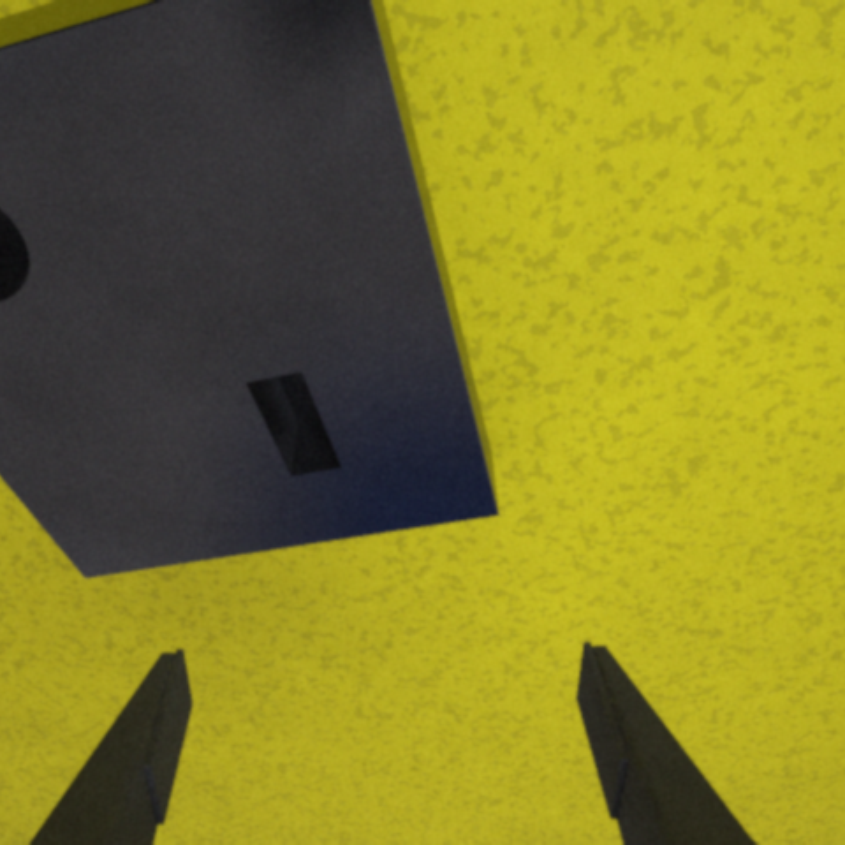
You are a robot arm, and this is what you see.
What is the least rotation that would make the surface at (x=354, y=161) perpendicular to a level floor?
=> 90°
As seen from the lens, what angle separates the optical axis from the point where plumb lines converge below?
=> 43°
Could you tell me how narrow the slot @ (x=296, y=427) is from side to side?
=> 2 centimetres
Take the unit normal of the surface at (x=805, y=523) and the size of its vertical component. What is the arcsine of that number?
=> 90°
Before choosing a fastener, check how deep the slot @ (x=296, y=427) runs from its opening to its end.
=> 3 centimetres
